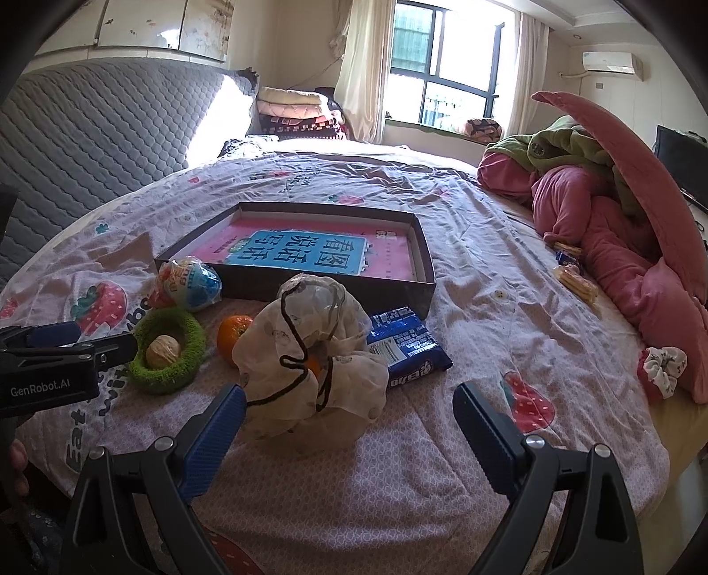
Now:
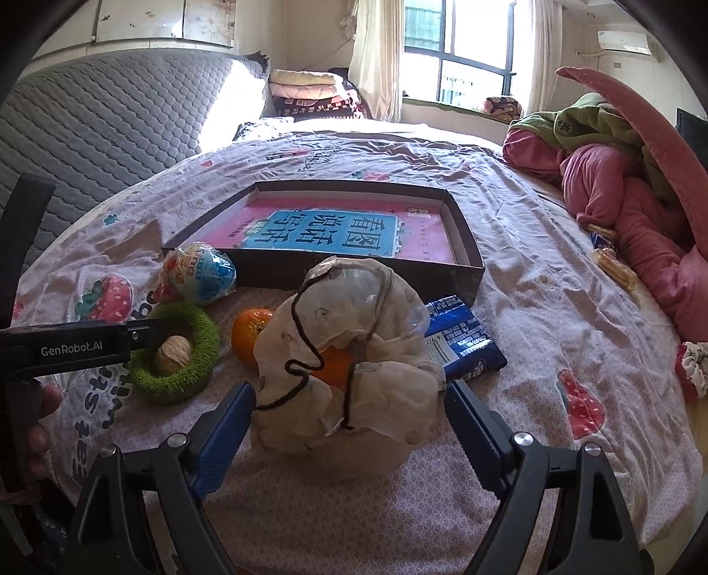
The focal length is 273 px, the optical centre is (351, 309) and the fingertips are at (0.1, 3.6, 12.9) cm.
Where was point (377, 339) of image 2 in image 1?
[334, 339]
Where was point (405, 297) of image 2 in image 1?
[352, 307]
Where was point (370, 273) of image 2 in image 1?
[326, 288]
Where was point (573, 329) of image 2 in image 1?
[524, 337]
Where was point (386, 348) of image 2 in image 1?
[342, 345]
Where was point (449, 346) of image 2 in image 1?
[398, 348]
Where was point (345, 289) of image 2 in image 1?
[309, 301]
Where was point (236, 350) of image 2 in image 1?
[220, 350]
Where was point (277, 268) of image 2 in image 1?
[257, 282]
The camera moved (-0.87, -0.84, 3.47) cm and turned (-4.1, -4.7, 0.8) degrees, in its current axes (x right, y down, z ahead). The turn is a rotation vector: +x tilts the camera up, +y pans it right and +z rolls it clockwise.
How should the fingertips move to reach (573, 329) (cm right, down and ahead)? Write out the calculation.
Same point in image 1: (524, 337)
Lens distortion: too large to triangulate
Depth by eye ~ 18.9 cm
Right of the camera ~ 20.6 cm
Down from the camera ~ 1.9 cm
Offset = (right, down, depth) - fingertips = (20.6, 1.9, 18.9) - (0.1, 3.6, 12.9) = (20.5, -1.7, 6.0) cm
Between the fingers? no
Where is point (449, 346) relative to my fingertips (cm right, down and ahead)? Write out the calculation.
Same point in image 1: (398, 348)
Lens distortion: too large to triangulate
Depth by eye ~ 15.3 cm
Right of the camera ~ 5.8 cm
Down from the camera ~ 2.2 cm
Offset = (right, down, depth) - fingertips = (5.8, 2.2, 15.3) - (0.1, 3.6, 12.9) = (5.7, -1.4, 2.4) cm
Between the fingers? no
